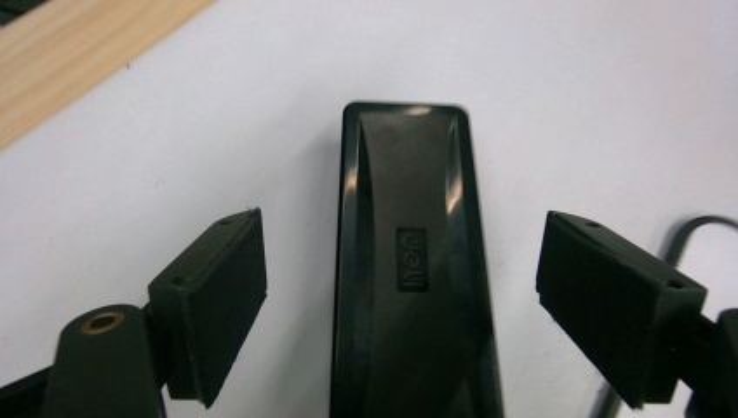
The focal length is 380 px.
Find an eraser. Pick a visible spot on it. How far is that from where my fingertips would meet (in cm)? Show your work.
Where the fingertips would meet: pixel (403, 230), depth: about 11.2 cm
Eraser: pixel (413, 269), depth: about 12.1 cm
Forward = object depth - fingertip depth = 12.1 - 11.2 = 0.9 cm
Right of the fingertips: about 0.4 cm
Down from the fingertips: about 1.3 cm
Total distance = sqrt(forward^2 + right^2 + down^2) = sqrt(0.9^2 + 0.4^2 + 1.3^2) = 1.6 cm
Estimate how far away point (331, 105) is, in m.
0.181
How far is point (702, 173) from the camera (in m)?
0.175
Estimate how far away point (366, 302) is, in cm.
11.5
